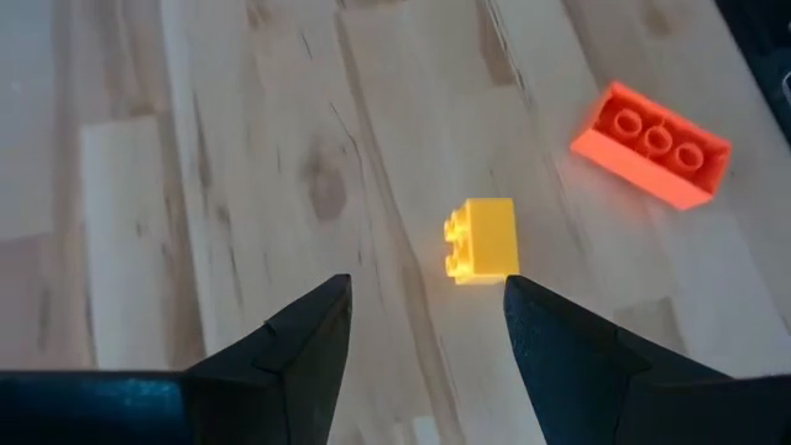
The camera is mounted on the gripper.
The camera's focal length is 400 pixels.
Which way should I slide the picture under the crop box to centre the orange block seen at (x=638, y=140), right or left? -> left
Reading the photo as a north-up map, which of the orange block seen at (x=638, y=140) or the yellow block seen at (x=482, y=261) would you reach first when walking in from its northern edge? -> the orange block
If fog creeps into the image from the top edge, which of the orange block seen at (x=638, y=140) or the yellow block seen at (x=482, y=261) is swallowed first? -> the orange block
If the arm must grab whichever item is horizontally nearer the left edge of the image, which does it take, the orange block seen at (x=638, y=140) or the yellow block seen at (x=482, y=261)? -> the yellow block
